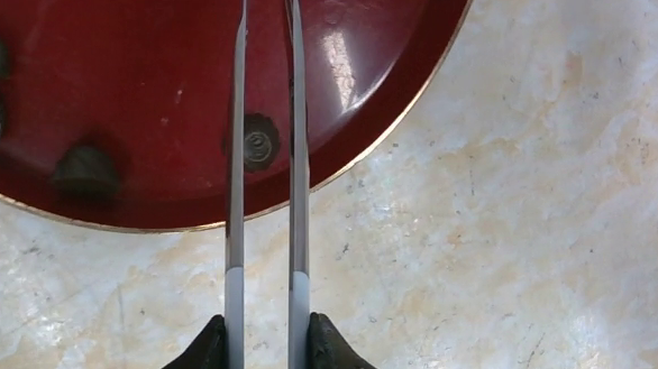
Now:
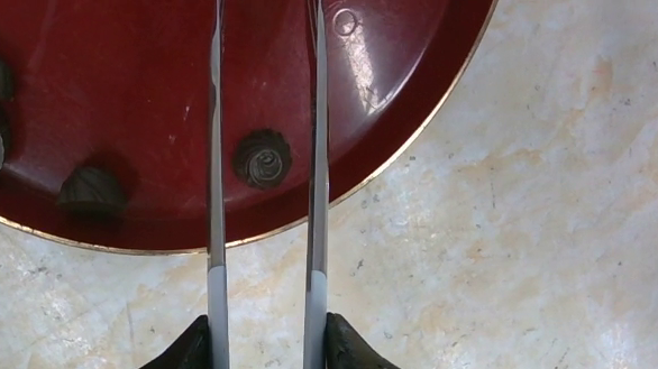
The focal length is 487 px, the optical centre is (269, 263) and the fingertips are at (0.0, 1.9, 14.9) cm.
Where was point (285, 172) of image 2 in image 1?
[274, 154]
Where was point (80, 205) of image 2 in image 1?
[74, 183]
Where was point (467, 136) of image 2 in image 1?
[447, 124]
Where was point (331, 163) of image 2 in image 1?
[313, 152]
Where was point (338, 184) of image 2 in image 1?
[325, 167]
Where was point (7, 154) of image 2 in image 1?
[2, 131]
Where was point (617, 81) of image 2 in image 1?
[586, 75]
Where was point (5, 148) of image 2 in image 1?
[0, 125]
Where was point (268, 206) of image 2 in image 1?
[257, 189]
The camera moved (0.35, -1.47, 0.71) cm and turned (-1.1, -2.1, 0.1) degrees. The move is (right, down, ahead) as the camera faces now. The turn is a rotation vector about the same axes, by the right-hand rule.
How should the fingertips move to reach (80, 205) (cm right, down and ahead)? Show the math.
Same point in image 1: (74, 183)
Lens distortion: small
Without the rotation = (74, 183) rotated by (1.1, 2.1, -0.1) degrees = (94, 175)
Disparity in y = 175 − 205 = -30 px
Pixels from centre = 175 − 263 = -88 px
Depth = (focal length × move down − pixels from centre × move ahead) / disparity = (487 × (-1.47) − (-88) × 0.71) / (-30) = (-715.89 − (-62.48)) / (-30) = -653.41 / (-30) = 21.8 cm
Right of the camera = (x − centre x) × depth / focal length = (80 − 269) × 21.8 / 487 = -8.5 cm
Down from the camera = (y − centre y) × depth / focal length = (205 − 263) × 21.8 / 487 = -2.6 cm
From the fingertips = (right, down, depth) − fingertips = (-8.5, -2.6, 21.8) − (0.0, 1.9, 14.9) = (-8.5, -4.5, 6.9) cm
Would the fingertips close on that exact spot? no
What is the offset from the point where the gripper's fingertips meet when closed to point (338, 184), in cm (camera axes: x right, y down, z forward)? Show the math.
Same point in image 1: (325, 167)
Lens distortion: small
Without the rotation = (325, 167) rotated by (1.1, 2.1, -0.1) degrees = (343, 157)
Disparity in y = 157 − 184 = -27 px
Pixels from centre = 157 − 263 = -106 px
Depth = (focal length × move down − pixels from centre × move ahead) / disparity = (487 × (-1.47) − (-106) × 0.71) / (-27) = (-715.89 − (-75.26)) / (-27) = -640.63 / (-27) = 23.7 cm
Right of the camera = (x − centre x) × depth / focal length = (338 − 269) × 23.7 / 487 = 3.4 cm
Down from the camera = (y − centre y) × depth / focal length = (184 − 263) × 23.7 / 487 = -3.8 cm
From the fingertips = (right, down, depth) − fingertips = (3.4, -3.8, 23.7) − (0.0, 1.9, 14.9) = (3.4, -5.7, 8.8) cm
Would the fingertips close on that exact spot? no
